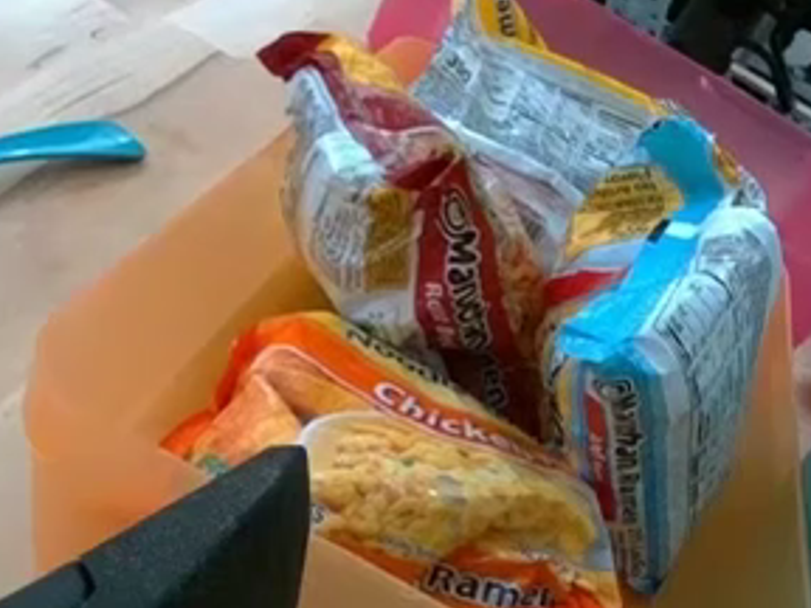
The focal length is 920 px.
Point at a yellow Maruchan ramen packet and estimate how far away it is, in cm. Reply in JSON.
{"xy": [449, 496], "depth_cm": 21.8}
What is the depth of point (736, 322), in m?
0.234
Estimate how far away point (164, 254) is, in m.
0.229
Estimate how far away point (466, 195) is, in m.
0.246
